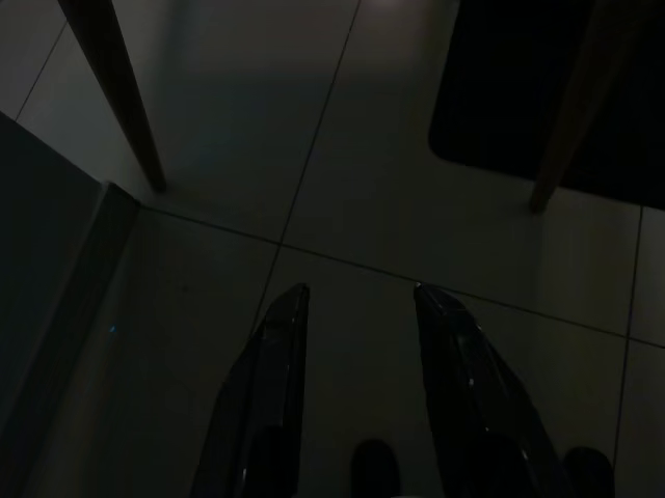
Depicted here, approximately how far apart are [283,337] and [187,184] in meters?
0.762

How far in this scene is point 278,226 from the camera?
75.1 centimetres

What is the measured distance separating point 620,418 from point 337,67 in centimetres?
78.6

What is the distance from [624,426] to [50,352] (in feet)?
2.935

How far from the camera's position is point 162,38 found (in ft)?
2.802

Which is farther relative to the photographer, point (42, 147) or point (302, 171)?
point (302, 171)

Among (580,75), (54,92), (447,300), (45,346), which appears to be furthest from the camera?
(54,92)

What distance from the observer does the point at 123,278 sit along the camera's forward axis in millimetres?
745

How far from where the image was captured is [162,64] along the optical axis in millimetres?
841

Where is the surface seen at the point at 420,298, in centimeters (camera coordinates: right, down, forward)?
(2.2, 1.2, 10.4)

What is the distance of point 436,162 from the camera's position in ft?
2.512

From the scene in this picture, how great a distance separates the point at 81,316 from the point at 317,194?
17.75 inches

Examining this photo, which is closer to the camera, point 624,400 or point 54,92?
point 624,400

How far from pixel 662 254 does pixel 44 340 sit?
0.995 metres

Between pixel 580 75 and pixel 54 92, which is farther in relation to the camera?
pixel 54 92

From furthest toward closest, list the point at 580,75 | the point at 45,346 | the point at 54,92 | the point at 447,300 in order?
the point at 54,92 → the point at 45,346 → the point at 580,75 → the point at 447,300

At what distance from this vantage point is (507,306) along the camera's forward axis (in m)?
0.693

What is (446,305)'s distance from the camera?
93mm

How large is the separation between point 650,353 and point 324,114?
69.1 cm

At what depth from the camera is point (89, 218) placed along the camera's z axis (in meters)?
0.658

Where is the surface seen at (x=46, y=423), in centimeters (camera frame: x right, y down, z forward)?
(-47.2, 28.5, 67.9)

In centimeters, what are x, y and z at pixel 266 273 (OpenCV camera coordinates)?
(-11.5, 3.9, 73.2)

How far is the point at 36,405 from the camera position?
2.115 feet
